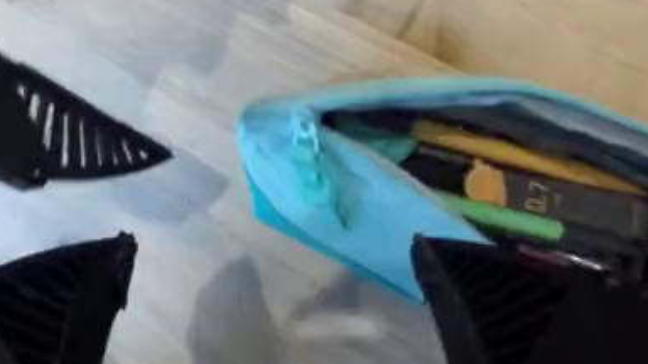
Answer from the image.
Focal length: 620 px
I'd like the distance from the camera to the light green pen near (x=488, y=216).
Roughly 29.9 cm.
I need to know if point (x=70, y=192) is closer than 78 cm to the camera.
Yep.
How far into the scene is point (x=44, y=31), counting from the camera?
Roughly 38.1 cm.
